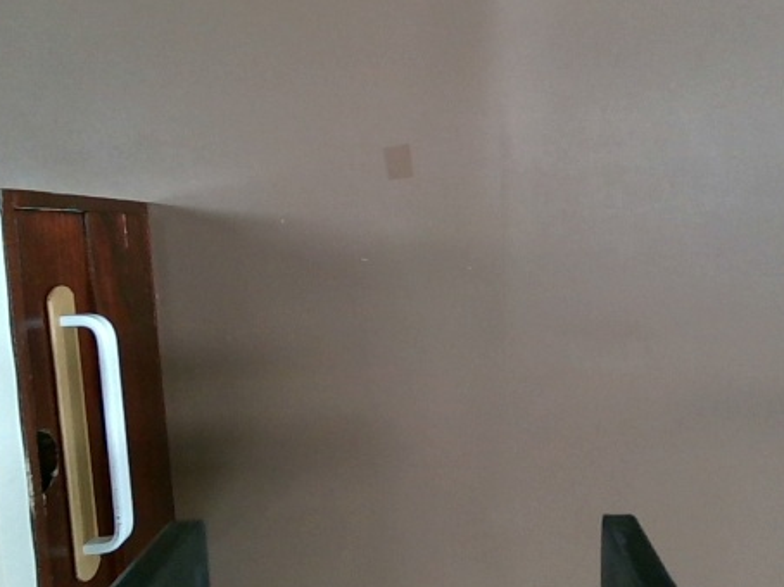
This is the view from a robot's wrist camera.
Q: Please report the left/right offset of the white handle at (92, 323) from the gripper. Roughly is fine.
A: left: 23 cm
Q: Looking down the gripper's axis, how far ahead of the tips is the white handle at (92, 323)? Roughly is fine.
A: 29 cm
